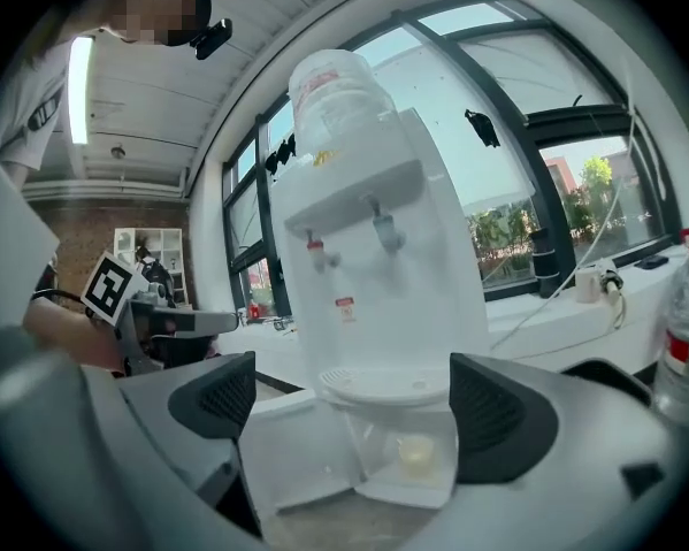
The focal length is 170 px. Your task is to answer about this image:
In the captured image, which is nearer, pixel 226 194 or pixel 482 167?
pixel 482 167

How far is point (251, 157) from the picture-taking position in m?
1.742

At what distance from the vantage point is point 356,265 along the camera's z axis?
0.285 m

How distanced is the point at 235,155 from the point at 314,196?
2.722 m

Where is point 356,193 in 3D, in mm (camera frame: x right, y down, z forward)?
(17, -121, 243)

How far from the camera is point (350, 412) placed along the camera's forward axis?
0.331m

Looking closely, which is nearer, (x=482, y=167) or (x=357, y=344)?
(x=357, y=344)

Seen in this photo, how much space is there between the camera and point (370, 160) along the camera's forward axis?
21.9 cm

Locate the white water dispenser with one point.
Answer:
[380,274]

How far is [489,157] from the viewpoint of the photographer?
0.563m

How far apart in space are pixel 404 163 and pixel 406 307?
0.667 ft

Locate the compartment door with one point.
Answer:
[293,457]

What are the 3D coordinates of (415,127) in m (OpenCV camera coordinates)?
(0.100, -0.208, 0.188)

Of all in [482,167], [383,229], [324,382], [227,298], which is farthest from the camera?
[227,298]

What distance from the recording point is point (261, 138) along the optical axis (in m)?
1.448

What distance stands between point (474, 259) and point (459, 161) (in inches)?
31.65

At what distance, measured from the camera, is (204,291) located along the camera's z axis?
1893 mm

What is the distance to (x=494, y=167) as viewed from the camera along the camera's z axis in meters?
0.562

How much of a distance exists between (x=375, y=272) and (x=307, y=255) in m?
0.128
